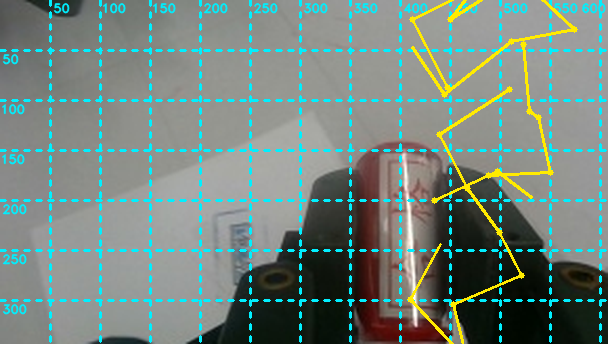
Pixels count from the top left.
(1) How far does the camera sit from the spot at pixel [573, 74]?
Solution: 25 centimetres.
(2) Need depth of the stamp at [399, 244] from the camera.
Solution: Roughly 9 centimetres from the viewpoint.
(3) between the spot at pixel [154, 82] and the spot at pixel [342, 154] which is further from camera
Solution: Farther: the spot at pixel [154, 82]
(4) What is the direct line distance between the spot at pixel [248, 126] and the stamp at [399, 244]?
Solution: Somewhere around 17 centimetres.
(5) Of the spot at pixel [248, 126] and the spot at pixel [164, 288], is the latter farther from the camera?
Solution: No.
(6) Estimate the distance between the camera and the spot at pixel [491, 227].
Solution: I'd say 7 centimetres.
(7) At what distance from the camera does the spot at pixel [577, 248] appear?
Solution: Maybe 19 centimetres.
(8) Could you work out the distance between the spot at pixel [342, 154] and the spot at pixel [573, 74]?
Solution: About 14 centimetres, straight-line.
